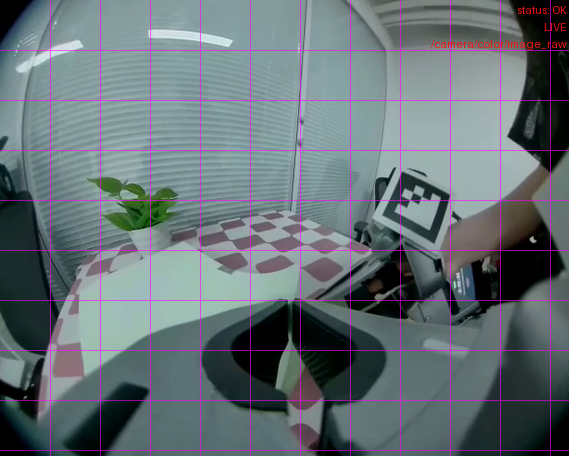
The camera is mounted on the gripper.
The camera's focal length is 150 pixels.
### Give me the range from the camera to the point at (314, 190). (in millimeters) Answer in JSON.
{"answer_mm": 850}

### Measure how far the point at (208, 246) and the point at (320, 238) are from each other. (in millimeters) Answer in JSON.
{"answer_mm": 344}

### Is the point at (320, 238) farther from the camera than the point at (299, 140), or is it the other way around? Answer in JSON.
{"answer": "point at (299, 140)"}

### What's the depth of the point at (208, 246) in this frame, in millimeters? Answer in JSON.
{"answer_mm": 394}

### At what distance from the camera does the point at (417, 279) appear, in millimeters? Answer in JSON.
{"answer_mm": 90}

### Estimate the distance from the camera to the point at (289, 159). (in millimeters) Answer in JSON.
{"answer_mm": 677}

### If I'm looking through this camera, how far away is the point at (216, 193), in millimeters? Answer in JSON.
{"answer_mm": 538}

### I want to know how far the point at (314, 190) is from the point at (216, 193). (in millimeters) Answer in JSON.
{"answer_mm": 547}

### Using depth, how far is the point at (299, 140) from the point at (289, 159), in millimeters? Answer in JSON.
{"answer_mm": 103}

